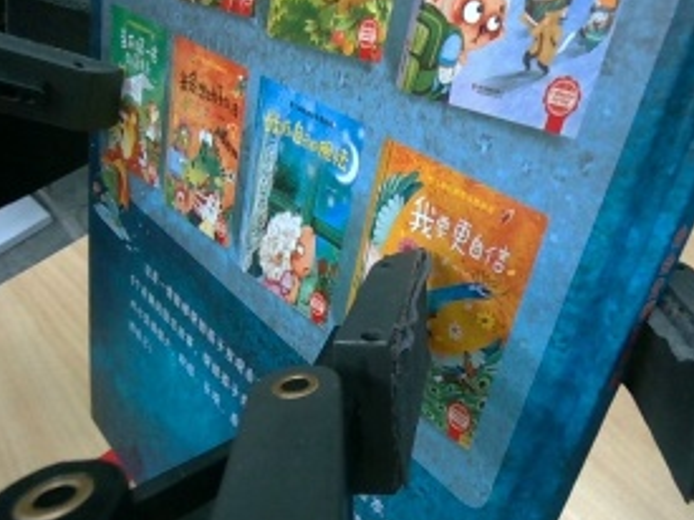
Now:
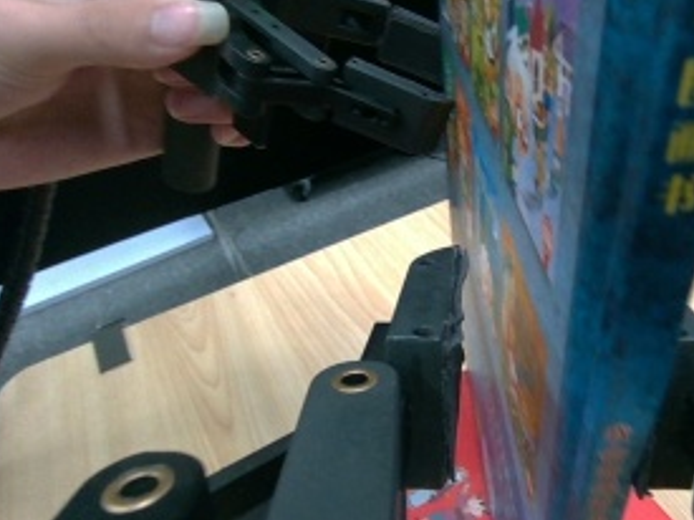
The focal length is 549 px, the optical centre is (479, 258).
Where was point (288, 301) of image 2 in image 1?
[53, 303]
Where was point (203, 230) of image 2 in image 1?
[37, 215]
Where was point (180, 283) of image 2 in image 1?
hidden
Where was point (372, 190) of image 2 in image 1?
hidden
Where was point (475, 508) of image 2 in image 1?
hidden
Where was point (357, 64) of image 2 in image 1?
moved
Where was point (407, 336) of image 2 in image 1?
on the gripper
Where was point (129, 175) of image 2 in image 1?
out of view
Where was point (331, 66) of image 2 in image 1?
moved
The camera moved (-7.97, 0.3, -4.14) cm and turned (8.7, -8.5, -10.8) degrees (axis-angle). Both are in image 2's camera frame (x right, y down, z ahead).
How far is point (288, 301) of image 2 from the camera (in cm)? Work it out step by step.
Match in image 1: (53, 303)
Lens distortion: small
With the camera's turn undone = (53, 303) rotated by (-8.7, 8.5, 10.8) degrees = (158, 312)
Disparity in x = 158 − 288 = -130 px
Pixels from centre = 158 − 479 = -321 px
Depth = (focal length × move right − pixels from centre × move ahead) ÷ disparity = (549 × (-7.97) − (-321) × (-4.14)) ÷ (-130) = (-4375.53 − 1328.94) ÷ (-130) = -5704.47 ÷ (-130) = 43.9 cm
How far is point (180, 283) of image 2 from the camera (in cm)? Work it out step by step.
Match in image 1: hidden, so can't triangulate
Depth ≈ 139.8 cm
